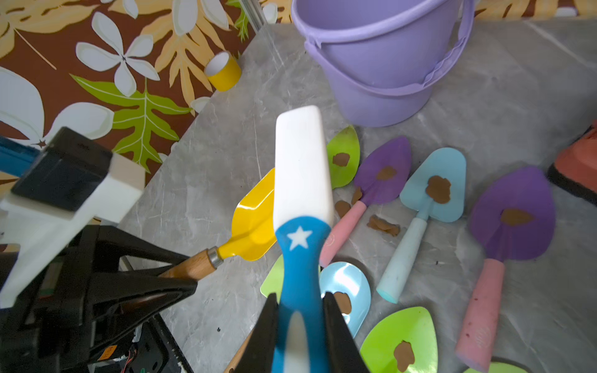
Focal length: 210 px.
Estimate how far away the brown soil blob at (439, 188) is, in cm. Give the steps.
Actual size ≈ 3.2 cm
Opposite edges: (435, 201), (443, 178)
Size in pixels = √((443 − 435)² + (201 − 178)²) = 24 px
Depth = focal length × actual size / size in pixels = 210 × 3.2 / 24 = 28.0 cm
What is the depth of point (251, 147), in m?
0.461
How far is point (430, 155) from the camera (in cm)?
28.8
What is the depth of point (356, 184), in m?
0.331
